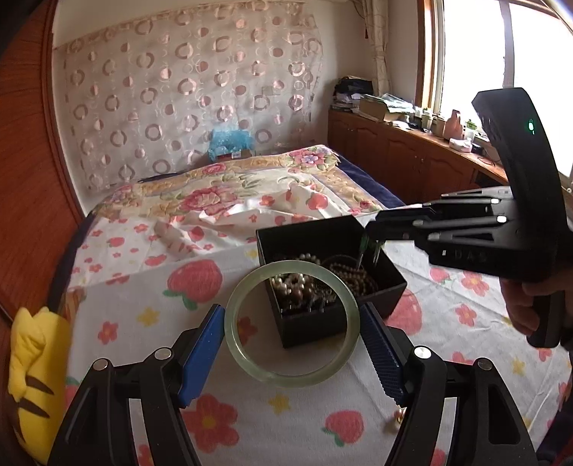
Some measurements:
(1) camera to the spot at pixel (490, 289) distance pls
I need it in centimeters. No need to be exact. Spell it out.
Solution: Twenty-five centimetres.
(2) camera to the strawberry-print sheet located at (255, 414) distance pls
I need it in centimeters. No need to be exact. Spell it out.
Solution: Sixteen centimetres.
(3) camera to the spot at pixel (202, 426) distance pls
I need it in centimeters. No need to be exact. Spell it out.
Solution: Fourteen centimetres.
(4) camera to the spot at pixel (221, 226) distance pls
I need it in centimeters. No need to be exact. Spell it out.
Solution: Eighty-one centimetres.
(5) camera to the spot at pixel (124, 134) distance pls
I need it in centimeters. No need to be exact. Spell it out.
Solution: One hundred forty-five centimetres.
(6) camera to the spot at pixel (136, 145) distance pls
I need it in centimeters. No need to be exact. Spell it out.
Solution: One hundred fifty-five centimetres.
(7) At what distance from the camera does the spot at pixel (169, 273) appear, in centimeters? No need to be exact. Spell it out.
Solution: Twenty-nine centimetres.
